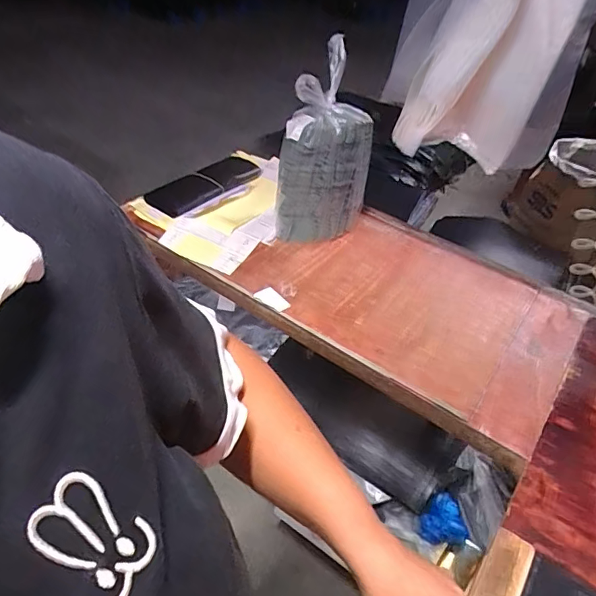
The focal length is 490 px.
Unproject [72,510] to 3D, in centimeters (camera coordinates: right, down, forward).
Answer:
(-6.9, 6.5, 14.9)

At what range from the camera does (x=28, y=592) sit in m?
0.134

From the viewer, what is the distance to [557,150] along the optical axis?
6.758 feet

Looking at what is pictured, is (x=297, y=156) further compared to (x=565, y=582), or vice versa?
(x=297, y=156)

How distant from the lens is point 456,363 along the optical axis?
36.20 inches

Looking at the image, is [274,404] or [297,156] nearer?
[274,404]

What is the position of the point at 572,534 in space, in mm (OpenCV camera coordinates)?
(269, 232, 479)

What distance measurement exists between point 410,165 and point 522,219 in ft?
2.444

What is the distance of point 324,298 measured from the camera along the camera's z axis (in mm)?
1035

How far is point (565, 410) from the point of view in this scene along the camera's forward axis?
0.597 meters

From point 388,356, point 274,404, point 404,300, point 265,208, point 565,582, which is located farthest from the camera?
point 265,208

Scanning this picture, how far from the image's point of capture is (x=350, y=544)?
34.3 cm

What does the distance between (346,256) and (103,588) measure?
103.6 centimetres

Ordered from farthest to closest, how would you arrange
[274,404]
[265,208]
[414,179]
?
1. [414,179]
2. [265,208]
3. [274,404]

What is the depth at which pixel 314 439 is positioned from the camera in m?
0.377

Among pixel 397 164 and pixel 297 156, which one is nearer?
pixel 297 156

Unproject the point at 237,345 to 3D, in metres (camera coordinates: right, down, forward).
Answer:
(-0.049, 0.039, 0.395)

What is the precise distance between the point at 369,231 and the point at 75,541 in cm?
114.6

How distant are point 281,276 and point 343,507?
753mm

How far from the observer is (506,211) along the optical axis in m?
2.465

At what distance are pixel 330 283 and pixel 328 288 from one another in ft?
0.047

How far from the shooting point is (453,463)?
1.213 metres

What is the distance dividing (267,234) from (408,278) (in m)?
0.347
